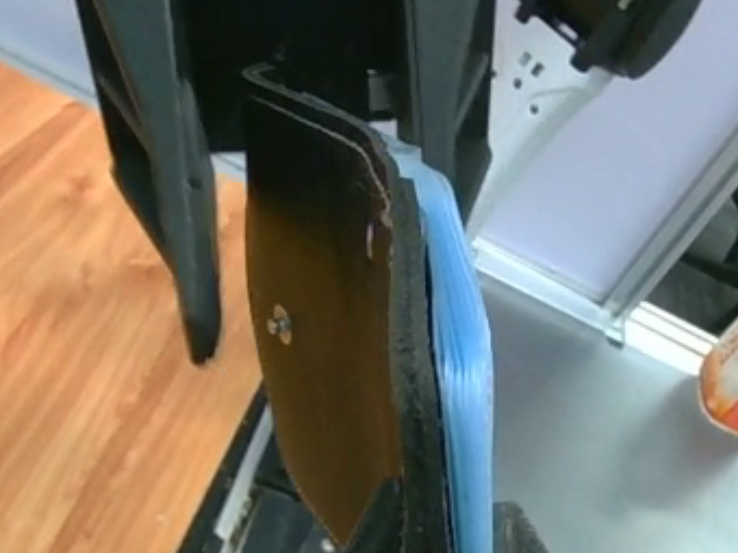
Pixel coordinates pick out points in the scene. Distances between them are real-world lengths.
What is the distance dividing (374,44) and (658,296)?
254.9 cm

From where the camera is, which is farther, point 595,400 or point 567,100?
point 595,400

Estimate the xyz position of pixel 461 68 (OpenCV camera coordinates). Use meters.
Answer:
(0.017, -0.038, 0.177)

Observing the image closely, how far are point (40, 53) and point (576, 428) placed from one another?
627 mm

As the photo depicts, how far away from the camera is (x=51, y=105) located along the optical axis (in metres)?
0.874

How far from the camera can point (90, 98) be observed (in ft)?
3.057

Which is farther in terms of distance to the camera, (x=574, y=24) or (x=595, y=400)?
(x=595, y=400)

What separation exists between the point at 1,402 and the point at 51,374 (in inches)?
1.61

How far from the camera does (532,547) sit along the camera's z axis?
10.9 cm

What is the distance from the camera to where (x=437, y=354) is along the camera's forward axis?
0.358 ft

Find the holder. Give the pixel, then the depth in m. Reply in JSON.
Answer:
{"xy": [324, 330], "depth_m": 0.175}

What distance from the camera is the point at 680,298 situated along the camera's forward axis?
2649 mm

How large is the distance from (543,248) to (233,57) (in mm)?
800

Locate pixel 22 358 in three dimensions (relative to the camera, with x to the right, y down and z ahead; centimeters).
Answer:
(-23.6, 5.8, 66.8)

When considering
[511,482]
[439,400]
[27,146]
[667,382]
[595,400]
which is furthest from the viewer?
[667,382]

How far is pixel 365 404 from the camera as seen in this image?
161 mm

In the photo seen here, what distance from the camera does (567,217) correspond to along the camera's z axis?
95.3 cm

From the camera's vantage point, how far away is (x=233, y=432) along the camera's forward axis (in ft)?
2.266
